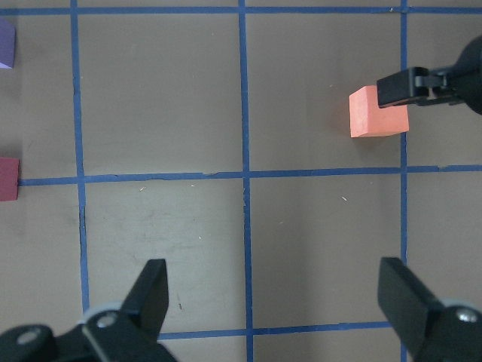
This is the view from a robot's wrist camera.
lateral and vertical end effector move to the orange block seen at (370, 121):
14.5 centimeters to the right and 5.1 centimeters up
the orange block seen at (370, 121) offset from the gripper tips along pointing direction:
32.8 centimeters
